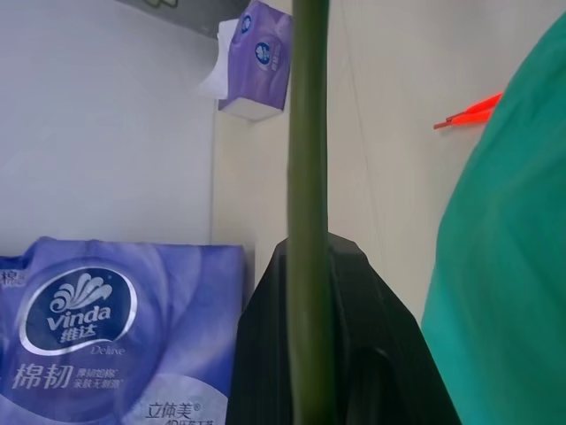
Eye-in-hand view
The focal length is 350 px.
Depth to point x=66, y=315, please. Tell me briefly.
Approximately 369 mm.
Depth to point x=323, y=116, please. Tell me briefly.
Approximately 65 mm.
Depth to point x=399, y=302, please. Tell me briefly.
Approximately 69 mm.
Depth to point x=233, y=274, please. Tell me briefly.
Approximately 401 mm.
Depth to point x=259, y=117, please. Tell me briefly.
Approximately 468 mm.
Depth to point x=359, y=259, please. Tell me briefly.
Approximately 74 mm.
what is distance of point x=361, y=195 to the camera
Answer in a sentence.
It's 284 mm away.
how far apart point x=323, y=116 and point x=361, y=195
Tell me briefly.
Estimated: 226 mm.
